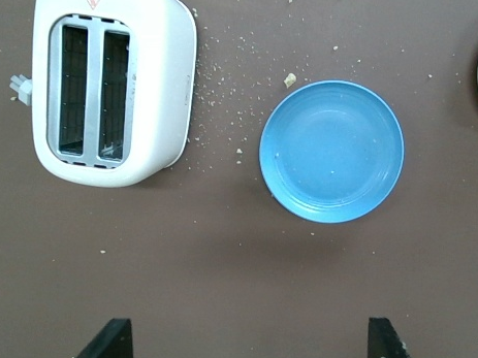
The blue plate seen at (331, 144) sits 565 millimeters from the camera.
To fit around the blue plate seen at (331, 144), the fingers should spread 197 millimeters.
